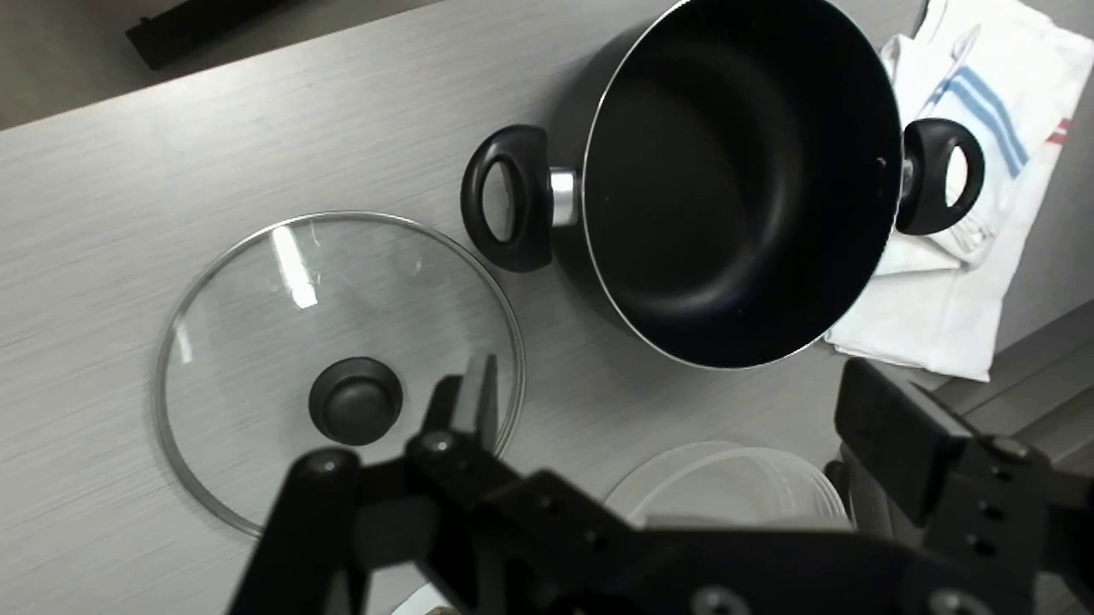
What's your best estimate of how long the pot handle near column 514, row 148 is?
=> 7.6 centimeters.
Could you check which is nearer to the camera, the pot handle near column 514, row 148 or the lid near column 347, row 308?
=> The pot handle.
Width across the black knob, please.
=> 5.9 centimeters.
